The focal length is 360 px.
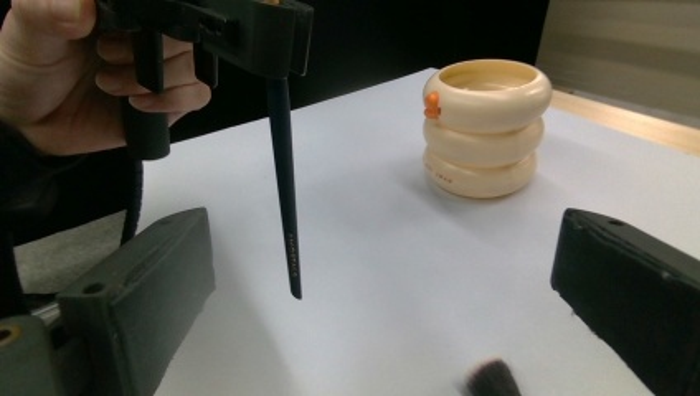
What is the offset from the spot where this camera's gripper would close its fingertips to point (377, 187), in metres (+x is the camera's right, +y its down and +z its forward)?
(0.019, -0.017, 0.247)

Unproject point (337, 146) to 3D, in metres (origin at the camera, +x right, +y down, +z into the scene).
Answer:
(-0.015, -0.063, 0.443)

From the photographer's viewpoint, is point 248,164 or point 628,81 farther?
point 628,81

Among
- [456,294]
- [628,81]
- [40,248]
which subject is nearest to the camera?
[456,294]

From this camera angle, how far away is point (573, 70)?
1.411 metres

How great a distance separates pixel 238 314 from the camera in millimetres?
255

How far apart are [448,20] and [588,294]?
1071mm

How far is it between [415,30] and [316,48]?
29.4cm

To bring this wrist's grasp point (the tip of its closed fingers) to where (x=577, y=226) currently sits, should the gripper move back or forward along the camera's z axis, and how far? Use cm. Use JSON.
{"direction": "back", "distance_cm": 3.2}

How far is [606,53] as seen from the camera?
4.240ft

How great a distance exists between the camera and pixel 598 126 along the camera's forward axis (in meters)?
0.400

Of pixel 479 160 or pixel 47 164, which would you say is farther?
pixel 479 160

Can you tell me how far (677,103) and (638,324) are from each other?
1.553m

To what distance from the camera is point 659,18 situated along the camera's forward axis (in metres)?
1.135

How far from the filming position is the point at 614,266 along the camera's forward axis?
72mm

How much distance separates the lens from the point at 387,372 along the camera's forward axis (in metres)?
0.208

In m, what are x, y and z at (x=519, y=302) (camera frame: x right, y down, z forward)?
(0.111, 0.069, 0.233)

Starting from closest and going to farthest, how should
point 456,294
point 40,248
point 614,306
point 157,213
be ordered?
point 614,306, point 456,294, point 157,213, point 40,248

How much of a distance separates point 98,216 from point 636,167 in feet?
6.370

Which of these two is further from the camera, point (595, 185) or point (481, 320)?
point (595, 185)

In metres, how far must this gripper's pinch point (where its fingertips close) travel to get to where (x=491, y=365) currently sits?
0.126

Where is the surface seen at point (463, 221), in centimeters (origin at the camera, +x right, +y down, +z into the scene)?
(9.6, 2.1, 30.3)

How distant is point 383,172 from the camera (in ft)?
1.248

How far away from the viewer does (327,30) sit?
0.826 m

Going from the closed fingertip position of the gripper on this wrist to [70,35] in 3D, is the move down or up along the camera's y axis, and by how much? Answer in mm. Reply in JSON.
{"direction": "up", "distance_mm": 75}

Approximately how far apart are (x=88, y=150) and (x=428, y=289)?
0.784 ft

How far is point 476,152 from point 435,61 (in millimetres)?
831
